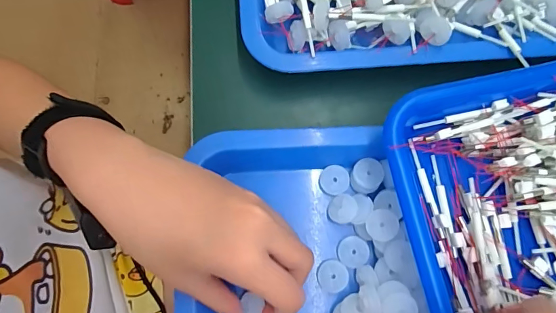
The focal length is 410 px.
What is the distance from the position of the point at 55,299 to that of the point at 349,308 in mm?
278

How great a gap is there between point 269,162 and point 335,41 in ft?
0.324

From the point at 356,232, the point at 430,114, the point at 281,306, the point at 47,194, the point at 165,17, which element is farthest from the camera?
the point at 165,17

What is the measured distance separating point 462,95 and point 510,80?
30 mm

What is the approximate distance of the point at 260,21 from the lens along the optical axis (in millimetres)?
295

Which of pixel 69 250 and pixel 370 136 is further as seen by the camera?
pixel 69 250

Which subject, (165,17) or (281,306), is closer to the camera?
(281,306)

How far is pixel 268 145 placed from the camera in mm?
277

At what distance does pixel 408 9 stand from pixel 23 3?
1.250m

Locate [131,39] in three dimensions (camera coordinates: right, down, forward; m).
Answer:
(-0.418, -0.335, 1.168)

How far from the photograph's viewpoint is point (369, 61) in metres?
0.286

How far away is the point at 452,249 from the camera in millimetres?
250

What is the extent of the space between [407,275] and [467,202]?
0.060 m

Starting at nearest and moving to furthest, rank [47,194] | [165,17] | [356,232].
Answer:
[356,232] < [47,194] < [165,17]

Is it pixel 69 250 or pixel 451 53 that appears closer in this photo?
pixel 451 53

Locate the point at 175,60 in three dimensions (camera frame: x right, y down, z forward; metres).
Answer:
(-0.287, -0.268, 1.138)

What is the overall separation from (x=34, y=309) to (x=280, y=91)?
0.939 feet

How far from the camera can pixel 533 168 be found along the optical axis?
235mm

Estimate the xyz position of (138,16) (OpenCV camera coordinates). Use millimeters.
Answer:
(-398, -400, 1164)

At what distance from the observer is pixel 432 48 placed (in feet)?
0.940

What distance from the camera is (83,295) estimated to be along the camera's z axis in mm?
406

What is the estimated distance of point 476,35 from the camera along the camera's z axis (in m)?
0.294

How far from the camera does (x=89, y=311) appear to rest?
1.336 feet
